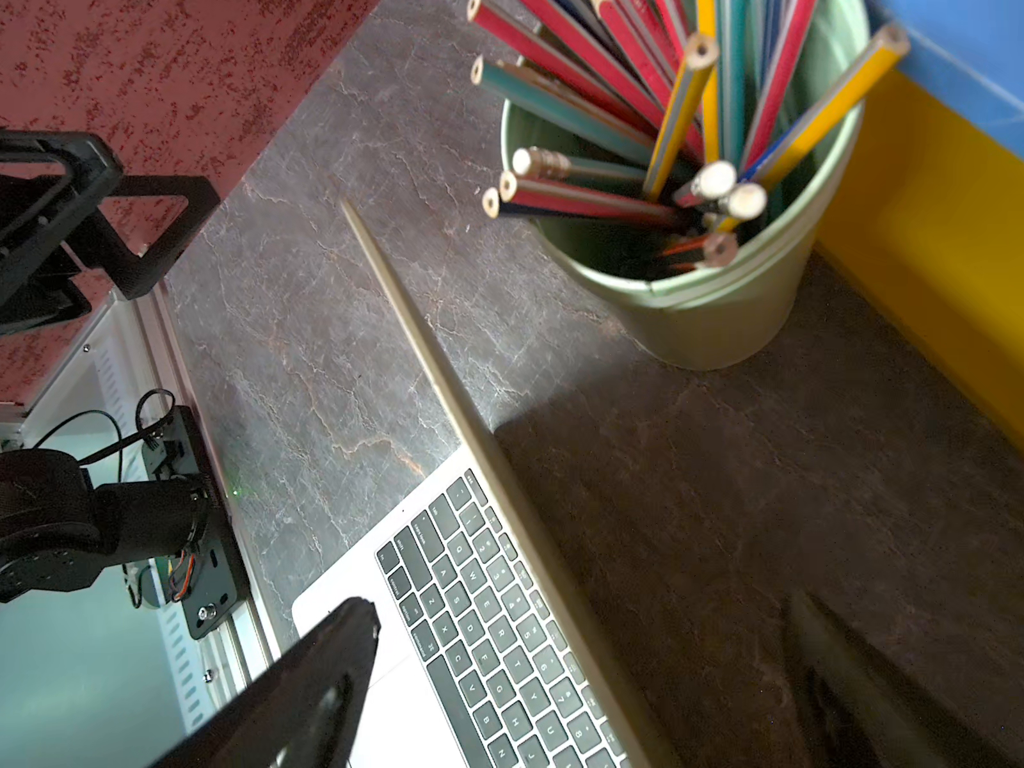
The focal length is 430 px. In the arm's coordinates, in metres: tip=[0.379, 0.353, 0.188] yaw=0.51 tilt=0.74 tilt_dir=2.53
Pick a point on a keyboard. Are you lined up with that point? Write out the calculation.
Keyboard: pixel (516, 699)
Where the gripper would land if it went straight down: (680, 523)
Gap right in the image: about -0.103 m
Gap up in the image: about -0.104 m
Image right, in the arm's axes = (cos(yaw), sin(yaw)) = (cos(0.51), sin(0.51)) = (0.873, 0.488)
Image up, in the arm's axes = (-sin(yaw), cos(yaw)) = (-0.488, 0.873)
Move = gap right * image right + gap up * image up = -0.103 * (0.873, 0.488) + (-0.104) * (-0.488, 0.873) = (-0.039, -0.141) m
Goal = tip + move = (0.379, 0.353) + (-0.039, -0.141) = (0.340, 0.212) m
Distance to move = sqrt((-0.039)^2 + (-0.141)^2) = 0.146 m
Lined up (within 0.02 m)? 0.146 >= 0.02, so no
